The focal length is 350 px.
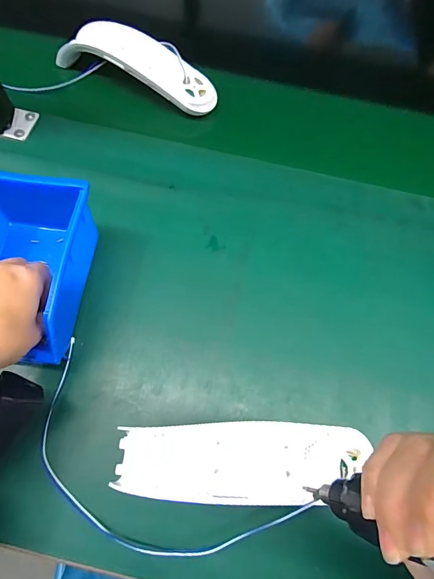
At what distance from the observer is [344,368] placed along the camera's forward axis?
12.27 inches

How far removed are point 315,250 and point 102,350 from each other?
220 millimetres

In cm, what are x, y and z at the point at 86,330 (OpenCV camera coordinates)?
(-11.6, 3.7, 31.1)

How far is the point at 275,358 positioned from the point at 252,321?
0.038 m

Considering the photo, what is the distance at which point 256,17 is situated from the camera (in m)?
1.153

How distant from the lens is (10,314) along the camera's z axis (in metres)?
0.222

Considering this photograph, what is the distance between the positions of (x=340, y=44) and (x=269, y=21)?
0.240m

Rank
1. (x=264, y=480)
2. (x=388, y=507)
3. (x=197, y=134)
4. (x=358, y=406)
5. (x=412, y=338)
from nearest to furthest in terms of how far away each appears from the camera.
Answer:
1. (x=388, y=507)
2. (x=264, y=480)
3. (x=358, y=406)
4. (x=412, y=338)
5. (x=197, y=134)

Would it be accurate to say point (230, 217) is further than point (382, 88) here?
No

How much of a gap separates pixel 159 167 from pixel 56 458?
0.949 feet

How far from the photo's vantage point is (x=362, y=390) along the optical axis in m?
0.306

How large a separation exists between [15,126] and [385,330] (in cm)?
44.3

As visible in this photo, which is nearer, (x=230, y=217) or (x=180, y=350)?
(x=180, y=350)

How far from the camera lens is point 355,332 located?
1.063 ft

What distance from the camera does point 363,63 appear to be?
1096 millimetres

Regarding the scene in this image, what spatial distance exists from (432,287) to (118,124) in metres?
0.416

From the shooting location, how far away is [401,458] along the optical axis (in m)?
0.147

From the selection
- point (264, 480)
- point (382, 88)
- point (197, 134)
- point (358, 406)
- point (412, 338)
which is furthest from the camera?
point (382, 88)

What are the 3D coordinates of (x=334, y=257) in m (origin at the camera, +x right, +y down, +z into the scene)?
(0.114, -0.031, 0.339)

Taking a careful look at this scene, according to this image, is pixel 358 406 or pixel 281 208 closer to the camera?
pixel 358 406

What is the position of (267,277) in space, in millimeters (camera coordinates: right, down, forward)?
(48, -11, 333)

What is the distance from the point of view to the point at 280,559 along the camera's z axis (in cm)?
27.2

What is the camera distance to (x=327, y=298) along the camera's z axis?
32.9 centimetres
